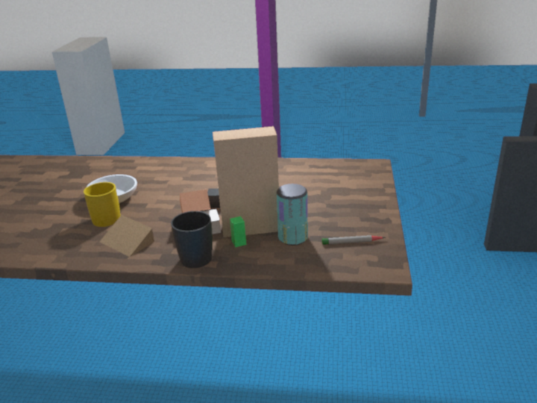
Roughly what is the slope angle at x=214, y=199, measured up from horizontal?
About 89 deg

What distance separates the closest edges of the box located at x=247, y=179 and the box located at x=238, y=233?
About 1.4 centimeters

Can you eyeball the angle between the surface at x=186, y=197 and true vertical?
About 39 deg

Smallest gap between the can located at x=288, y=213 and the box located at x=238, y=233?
About 7.3 centimeters

